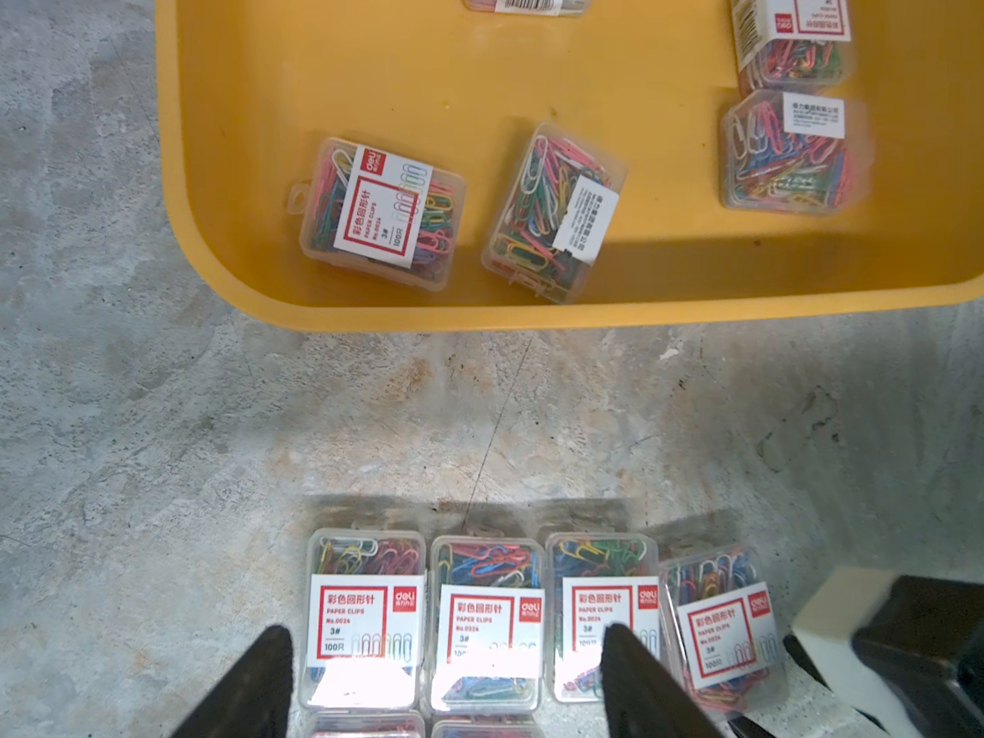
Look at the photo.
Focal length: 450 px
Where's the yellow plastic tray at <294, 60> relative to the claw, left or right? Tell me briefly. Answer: The yellow plastic tray at <294, 60>? left.
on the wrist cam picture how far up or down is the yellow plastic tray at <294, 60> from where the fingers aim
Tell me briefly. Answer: A correction of 4.9 inches up.
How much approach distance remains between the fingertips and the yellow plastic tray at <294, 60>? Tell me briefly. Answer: About 8.5 inches along the axis.
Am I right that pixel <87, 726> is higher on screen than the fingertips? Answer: No.
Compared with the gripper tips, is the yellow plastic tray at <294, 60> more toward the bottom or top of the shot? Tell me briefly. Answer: The yellow plastic tray at <294, 60> is nearer the top of the shot than the gripper tips.
